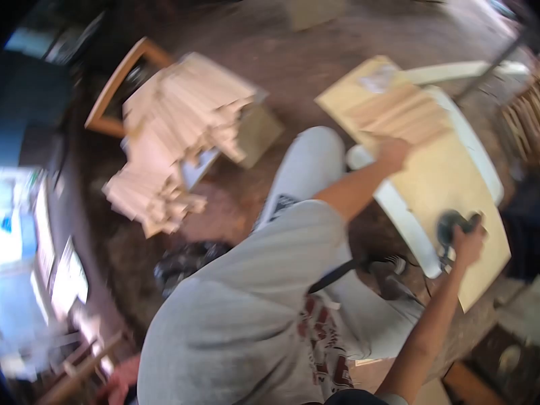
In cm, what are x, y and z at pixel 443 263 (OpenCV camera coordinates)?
(53.8, 18.2, 45.2)

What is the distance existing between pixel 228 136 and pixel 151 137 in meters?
0.337

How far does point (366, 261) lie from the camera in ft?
2.861

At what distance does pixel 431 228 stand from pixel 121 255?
135.4cm

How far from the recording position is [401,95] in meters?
0.491

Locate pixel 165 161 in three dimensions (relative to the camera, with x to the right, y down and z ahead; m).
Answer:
(-0.370, -0.148, 0.662)

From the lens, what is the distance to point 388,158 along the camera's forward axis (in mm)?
462

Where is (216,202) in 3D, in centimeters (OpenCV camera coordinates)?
(-30.8, -0.1, 115.8)

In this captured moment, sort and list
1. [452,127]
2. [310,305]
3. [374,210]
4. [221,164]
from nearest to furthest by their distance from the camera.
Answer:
[310,305] → [452,127] → [374,210] → [221,164]

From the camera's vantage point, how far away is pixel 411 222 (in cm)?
51.4

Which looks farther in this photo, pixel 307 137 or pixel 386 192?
pixel 386 192

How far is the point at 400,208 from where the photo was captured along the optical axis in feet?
1.722

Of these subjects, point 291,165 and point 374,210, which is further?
point 374,210

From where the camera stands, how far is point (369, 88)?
516 millimetres

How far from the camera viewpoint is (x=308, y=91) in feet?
3.710

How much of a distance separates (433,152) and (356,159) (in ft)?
0.870

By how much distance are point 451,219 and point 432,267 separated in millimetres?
168

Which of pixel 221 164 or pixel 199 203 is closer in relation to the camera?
pixel 199 203

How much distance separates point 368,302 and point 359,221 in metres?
0.527

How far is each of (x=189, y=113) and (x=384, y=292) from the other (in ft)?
3.126

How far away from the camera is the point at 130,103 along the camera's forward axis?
2.475ft

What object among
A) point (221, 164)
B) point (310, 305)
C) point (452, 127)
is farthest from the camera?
point (221, 164)

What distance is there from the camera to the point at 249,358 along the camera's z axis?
0.366ft
